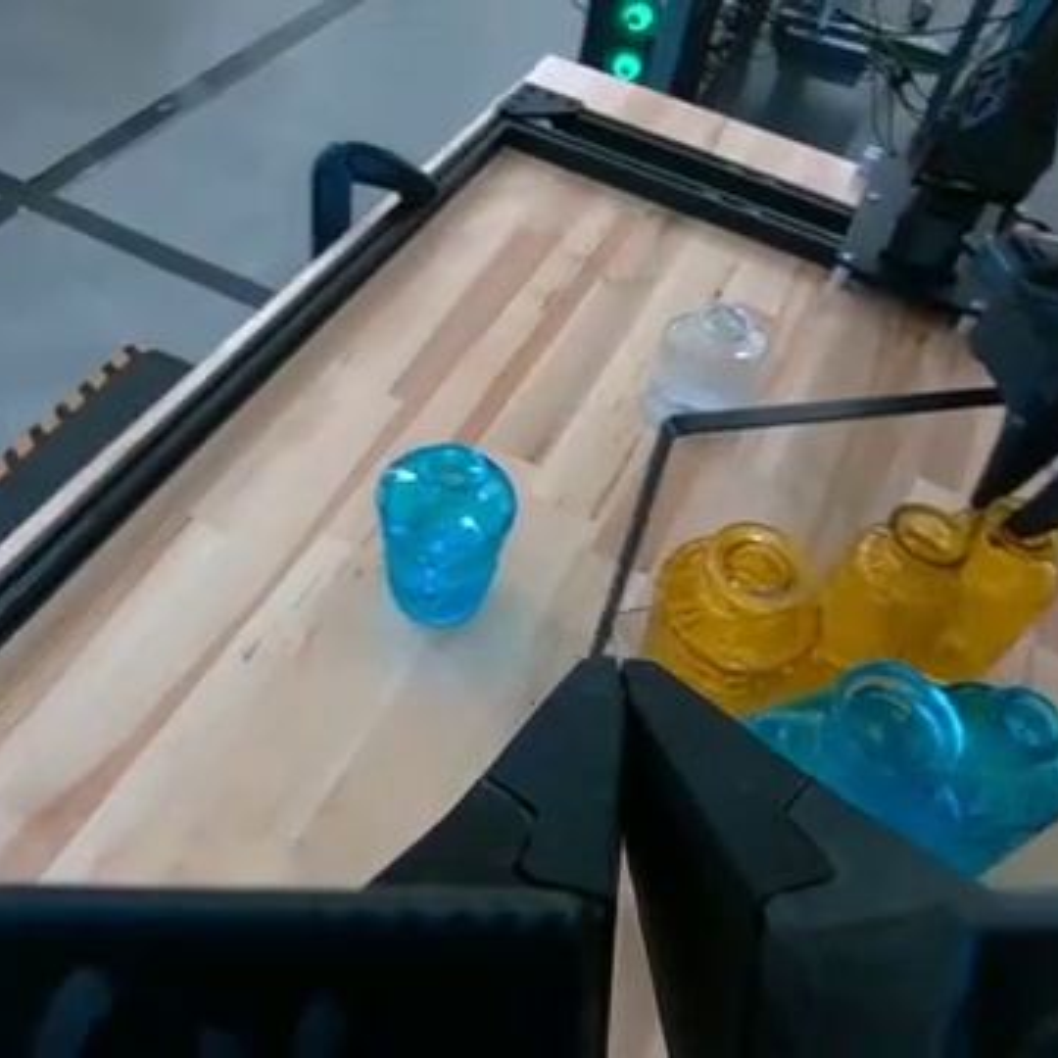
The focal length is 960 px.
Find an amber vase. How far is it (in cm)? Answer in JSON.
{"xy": [733, 627], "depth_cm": 38.7}
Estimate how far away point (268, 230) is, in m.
2.15
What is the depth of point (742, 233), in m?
0.80
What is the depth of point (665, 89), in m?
1.90
